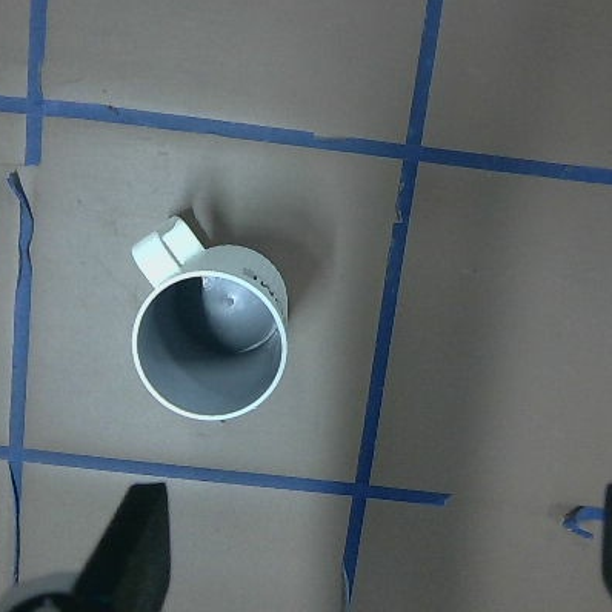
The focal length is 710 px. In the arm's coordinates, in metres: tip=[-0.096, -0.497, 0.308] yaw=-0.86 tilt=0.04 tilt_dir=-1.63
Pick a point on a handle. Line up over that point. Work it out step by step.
Handle: pixel (172, 243)
Going straight down, the gripper lands at: (333, 265)
Error right in the image ~ -0.097 m
Error up in the image ~ 0.023 m
Image right, in the arm's axes = (cos(yaw), sin(yaw)) = (cos(-0.86), sin(-0.86)) = (0.652, -0.758)
Image up, in the arm's axes = (-sin(yaw), cos(yaw)) = (0.758, 0.652)
Move = error right * image right + error up * image up = -0.097 * (0.652, -0.758) + 0.023 * (0.758, 0.652) = (-0.046, 0.089) m
Goal = tip + move = (-0.096, -0.497) + (-0.046, 0.089) = (-0.142, -0.408) m
Distance to move = sqrt((-0.046)**2 + 0.089**2) = 0.100 m
Lined up before the move (within 0.02 m)? 0.100 >= 0.02, so no
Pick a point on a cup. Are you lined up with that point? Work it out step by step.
Cup: pixel (209, 326)
Going straight down, the gripper lands at: (333, 265)
Error right in the image ~ -0.084 m
Error up in the image ~ -0.038 m
Image right, in the arm's axes = (cos(yaw), sin(yaw)) = (cos(-0.86), sin(-0.86)) = (0.652, -0.758)
Image up, in the arm's axes = (-sin(yaw), cos(yaw)) = (0.758, 0.652)
Move = error right * image right + error up * image up = -0.084 * (0.652, -0.758) + (-0.038) * (0.758, 0.652) = (-0.084, 0.039) m
Goal = tip + move = (-0.096, -0.497) + (-0.084, 0.039) = (-0.180, -0.458) m
Distance to move = sqrt((-0.084)**2 + 0.039**2) = 0.093 m
Lined up (within 0.02 m)? 0.093 >= 0.02, so no
